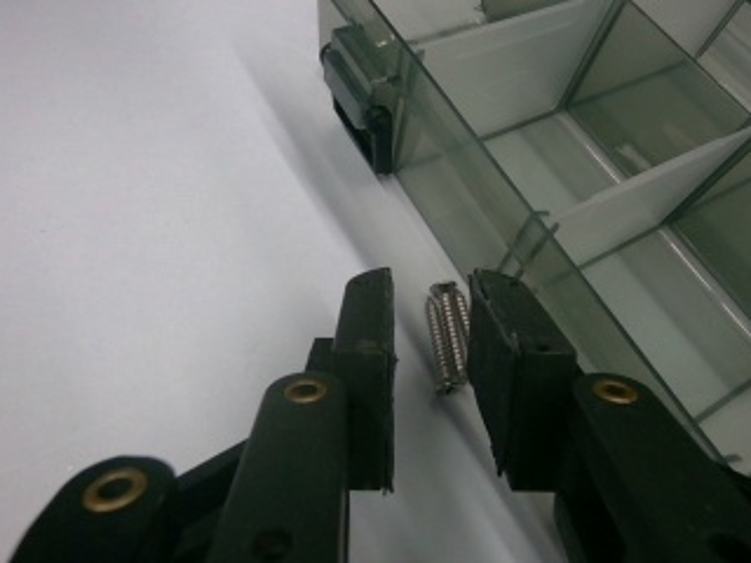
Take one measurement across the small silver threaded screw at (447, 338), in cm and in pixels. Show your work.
Real size ≈ 2.6 cm
Edges: (447, 282), (447, 390)
Apparent size = 390 − 282 = 108 px
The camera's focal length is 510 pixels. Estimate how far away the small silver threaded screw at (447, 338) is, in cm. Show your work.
Distance from the camera = focal length × real size ÷ apparent size = 510 × 2.6 ÷ 108 = 12.3 cm
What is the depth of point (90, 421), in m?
0.107
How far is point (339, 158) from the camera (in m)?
0.146
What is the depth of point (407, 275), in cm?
13.1
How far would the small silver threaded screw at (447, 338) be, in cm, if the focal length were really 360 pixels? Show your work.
Distance from the camera = focal length × real size ÷ apparent size = 360 × 2.6 ÷ 108 = 8.7 cm
